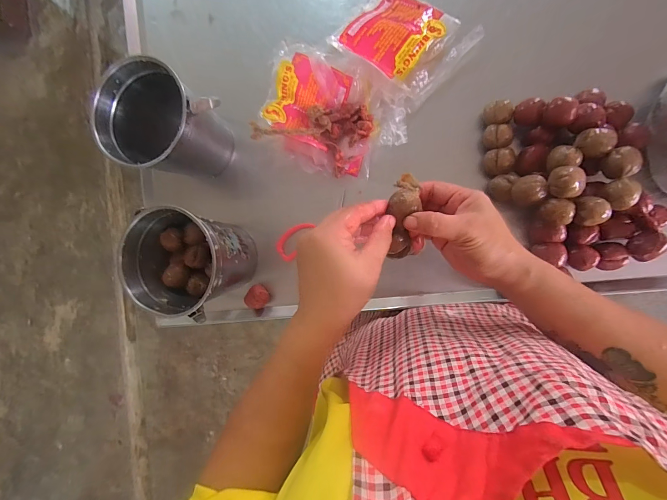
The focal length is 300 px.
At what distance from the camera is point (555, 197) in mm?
343

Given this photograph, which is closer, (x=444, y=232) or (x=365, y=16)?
(x=444, y=232)

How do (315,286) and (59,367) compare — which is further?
(59,367)

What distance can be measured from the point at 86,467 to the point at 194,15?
83.06 inches

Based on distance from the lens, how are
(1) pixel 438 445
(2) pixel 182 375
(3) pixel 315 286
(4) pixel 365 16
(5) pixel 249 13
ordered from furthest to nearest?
(2) pixel 182 375 > (5) pixel 249 13 > (4) pixel 365 16 > (3) pixel 315 286 > (1) pixel 438 445

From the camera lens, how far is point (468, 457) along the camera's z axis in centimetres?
17.1

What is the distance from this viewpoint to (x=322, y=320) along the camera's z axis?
0.242 meters

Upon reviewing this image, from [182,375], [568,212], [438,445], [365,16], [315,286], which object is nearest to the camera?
[438,445]

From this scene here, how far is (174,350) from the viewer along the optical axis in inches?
55.21

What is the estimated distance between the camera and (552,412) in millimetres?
157

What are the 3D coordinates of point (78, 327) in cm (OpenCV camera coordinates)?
(-129.9, 39.7, 152.1)

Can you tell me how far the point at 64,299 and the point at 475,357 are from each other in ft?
6.553

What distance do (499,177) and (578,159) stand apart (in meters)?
0.080

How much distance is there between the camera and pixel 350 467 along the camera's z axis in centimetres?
17.9

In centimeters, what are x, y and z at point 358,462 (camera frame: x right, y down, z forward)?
(1.5, 12.8, 17.9)

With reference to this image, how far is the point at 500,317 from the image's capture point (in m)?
0.345

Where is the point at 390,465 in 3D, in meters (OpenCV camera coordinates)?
(0.033, 0.126, 0.175)

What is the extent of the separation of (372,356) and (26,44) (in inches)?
89.03

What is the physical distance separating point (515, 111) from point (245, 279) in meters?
0.438

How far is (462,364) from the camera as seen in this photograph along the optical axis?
239mm

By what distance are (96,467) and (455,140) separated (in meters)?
2.148

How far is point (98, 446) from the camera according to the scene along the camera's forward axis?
1565 millimetres

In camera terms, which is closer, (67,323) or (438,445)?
(438,445)
